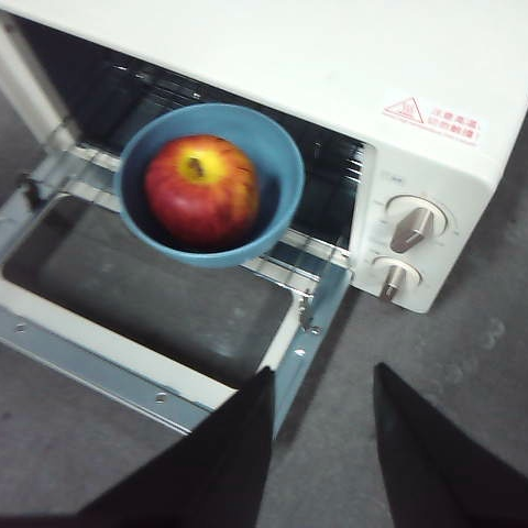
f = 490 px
In this image, how far are the gripper's fingertips from the apple?
0.213 m.
How far must the end effector travel sideways and vertically to aim directly at the bowl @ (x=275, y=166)?
Left 0.034 m and up 0.008 m.
If the gripper moves 0.15 m in the direction it points, is it still short of the bowl, or not? (yes/no)
Yes.
